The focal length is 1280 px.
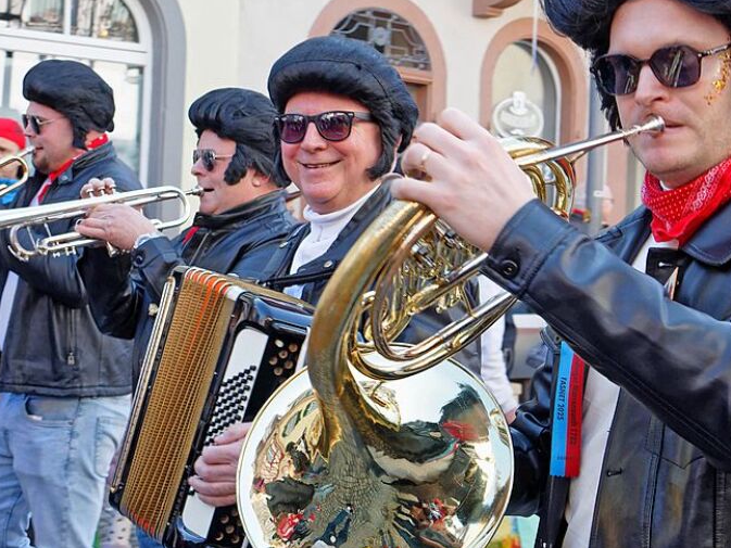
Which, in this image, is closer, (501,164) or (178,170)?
(501,164)

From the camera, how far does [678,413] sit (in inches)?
59.8

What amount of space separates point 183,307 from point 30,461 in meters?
1.43

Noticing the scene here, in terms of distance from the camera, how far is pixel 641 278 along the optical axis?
1545 mm

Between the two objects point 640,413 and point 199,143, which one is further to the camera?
point 199,143

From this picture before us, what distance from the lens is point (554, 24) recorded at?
2.13 metres

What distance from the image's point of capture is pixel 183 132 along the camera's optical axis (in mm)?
10839

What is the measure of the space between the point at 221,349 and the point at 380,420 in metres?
0.69

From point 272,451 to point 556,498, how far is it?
0.49 m

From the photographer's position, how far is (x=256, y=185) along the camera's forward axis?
3817 millimetres

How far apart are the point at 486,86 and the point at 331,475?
11.2 metres

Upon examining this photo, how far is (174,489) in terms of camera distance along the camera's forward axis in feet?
8.81

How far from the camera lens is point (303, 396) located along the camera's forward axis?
2.17m

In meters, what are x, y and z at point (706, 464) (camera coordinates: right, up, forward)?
(0.46, -0.26, 1.72)

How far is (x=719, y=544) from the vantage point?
1.70 m

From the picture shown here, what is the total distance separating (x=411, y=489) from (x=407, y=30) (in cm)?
1072

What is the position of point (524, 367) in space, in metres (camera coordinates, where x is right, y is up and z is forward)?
(1.07, -0.63, 8.67)

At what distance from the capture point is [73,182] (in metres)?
4.24

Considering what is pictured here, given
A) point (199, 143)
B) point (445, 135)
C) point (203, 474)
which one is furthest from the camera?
point (199, 143)

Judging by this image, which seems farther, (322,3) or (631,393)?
(322,3)

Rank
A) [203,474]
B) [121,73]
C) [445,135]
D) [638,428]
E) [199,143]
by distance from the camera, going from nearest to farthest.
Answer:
[445,135]
[638,428]
[203,474]
[199,143]
[121,73]

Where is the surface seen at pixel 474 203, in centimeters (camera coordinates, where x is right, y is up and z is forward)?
(13, 9, 154)

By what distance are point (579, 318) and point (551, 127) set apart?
1280 cm
